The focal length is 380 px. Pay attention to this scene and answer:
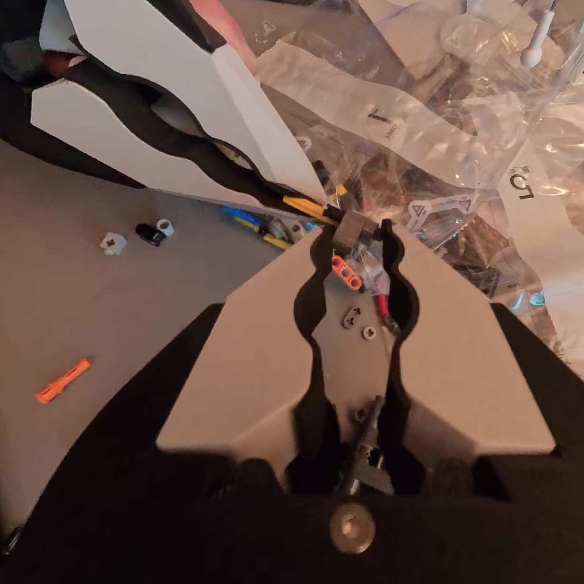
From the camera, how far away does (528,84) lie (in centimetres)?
26.3

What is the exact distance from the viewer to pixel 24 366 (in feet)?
0.718

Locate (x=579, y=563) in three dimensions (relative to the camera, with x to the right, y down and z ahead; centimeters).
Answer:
(3.6, 3.3, 4.3)

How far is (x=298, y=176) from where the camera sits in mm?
143

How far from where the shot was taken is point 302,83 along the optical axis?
0.885 feet

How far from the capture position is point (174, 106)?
159mm

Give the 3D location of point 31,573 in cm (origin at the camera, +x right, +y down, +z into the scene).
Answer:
(-3.1, 3.5, 5.8)

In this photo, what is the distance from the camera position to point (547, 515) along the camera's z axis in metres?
0.051

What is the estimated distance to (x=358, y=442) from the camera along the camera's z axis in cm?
19.0

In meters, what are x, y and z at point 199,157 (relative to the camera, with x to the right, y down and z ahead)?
(-0.031, -0.050, 0.144)

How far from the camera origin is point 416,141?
0.225 metres

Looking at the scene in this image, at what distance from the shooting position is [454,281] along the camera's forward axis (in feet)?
0.314
